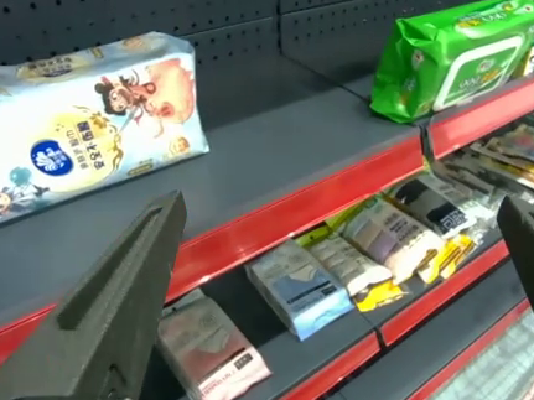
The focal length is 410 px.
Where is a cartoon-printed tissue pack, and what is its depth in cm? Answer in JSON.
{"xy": [55, 114], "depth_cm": 33.3}
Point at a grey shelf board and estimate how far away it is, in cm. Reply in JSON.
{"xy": [278, 144], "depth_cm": 44.5}
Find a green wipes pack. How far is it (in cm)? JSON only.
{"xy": [456, 52], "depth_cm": 41.0}
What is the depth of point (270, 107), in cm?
51.4
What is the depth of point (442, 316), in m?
1.180
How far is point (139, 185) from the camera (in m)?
0.399
